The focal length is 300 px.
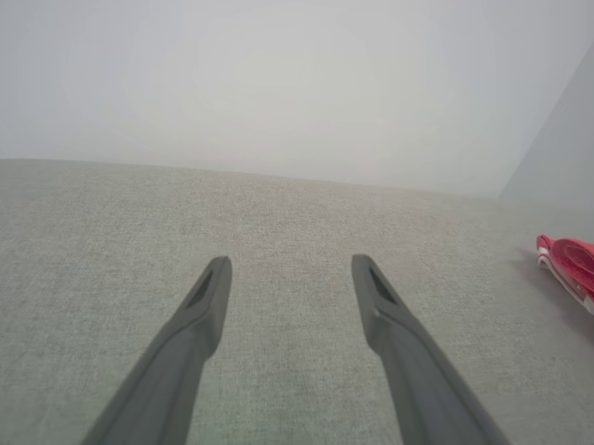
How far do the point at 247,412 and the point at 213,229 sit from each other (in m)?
0.15

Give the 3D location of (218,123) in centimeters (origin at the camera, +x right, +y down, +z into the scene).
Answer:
(-13.8, -17.3, 52.4)

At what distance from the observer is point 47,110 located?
469 millimetres

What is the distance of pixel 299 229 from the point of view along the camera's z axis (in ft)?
0.90

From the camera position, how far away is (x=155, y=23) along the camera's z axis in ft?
1.39

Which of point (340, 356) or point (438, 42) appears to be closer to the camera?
point (340, 356)

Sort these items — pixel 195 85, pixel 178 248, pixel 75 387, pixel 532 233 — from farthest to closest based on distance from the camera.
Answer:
pixel 195 85 > pixel 532 233 > pixel 178 248 > pixel 75 387

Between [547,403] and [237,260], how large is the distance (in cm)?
21.6

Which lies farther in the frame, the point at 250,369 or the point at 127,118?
the point at 127,118

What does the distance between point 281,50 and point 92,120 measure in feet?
1.09

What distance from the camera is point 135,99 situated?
0.48 meters

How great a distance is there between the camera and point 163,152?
53.8cm

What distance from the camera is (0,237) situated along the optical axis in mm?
216

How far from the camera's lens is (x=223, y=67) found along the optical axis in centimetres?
47.4

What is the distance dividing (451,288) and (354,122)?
401 mm

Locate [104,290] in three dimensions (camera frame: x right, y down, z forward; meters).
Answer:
(-0.121, 0.043, 0.190)

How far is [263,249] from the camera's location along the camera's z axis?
24.3 cm

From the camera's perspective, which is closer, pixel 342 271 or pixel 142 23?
pixel 342 271

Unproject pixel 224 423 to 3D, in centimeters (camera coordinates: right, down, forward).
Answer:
(-3.4, 9.4, 14.2)

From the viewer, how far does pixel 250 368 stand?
164mm

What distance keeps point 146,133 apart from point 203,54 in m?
0.17

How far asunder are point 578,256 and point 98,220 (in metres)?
0.40

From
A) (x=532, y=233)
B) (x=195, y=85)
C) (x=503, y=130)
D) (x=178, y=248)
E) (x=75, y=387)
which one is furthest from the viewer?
(x=503, y=130)
